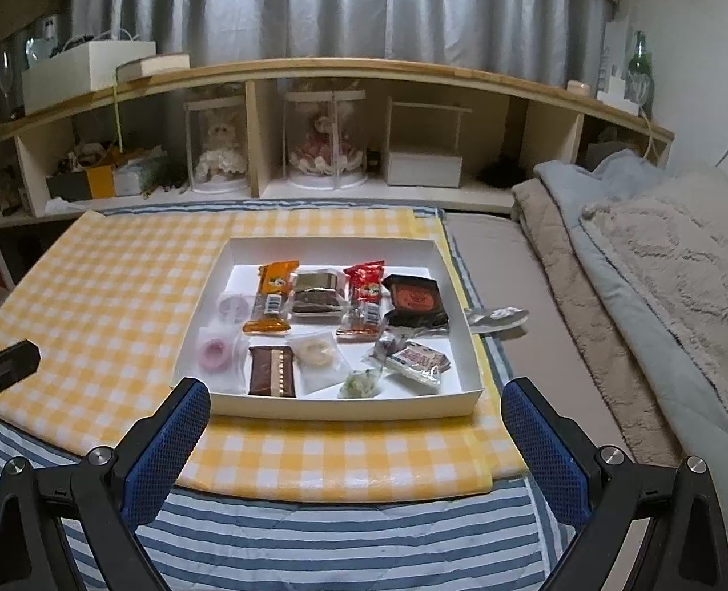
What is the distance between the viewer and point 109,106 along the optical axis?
0.712 metres

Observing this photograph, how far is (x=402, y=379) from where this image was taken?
37.6cm

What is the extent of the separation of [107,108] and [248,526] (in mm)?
1088

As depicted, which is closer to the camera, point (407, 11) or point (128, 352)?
point (128, 352)

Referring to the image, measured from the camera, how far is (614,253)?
0.432 meters

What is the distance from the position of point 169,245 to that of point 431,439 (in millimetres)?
503

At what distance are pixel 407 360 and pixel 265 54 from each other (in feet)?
2.760

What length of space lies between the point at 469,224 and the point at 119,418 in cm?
66.4

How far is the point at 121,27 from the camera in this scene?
609mm

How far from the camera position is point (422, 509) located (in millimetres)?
262

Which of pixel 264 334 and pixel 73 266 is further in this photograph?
pixel 73 266

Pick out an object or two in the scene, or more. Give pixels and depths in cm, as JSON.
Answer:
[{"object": "striped mat", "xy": [338, 538], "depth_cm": 23.6}]

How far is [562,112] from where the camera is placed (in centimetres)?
63.2

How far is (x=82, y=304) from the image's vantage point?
405 millimetres

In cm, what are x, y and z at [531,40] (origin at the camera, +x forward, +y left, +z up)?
(70.1, -47.5, 69.9)

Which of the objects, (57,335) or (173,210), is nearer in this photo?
(57,335)

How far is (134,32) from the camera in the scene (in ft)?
2.059

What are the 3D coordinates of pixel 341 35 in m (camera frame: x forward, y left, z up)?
(0.709, 0.054, 0.653)
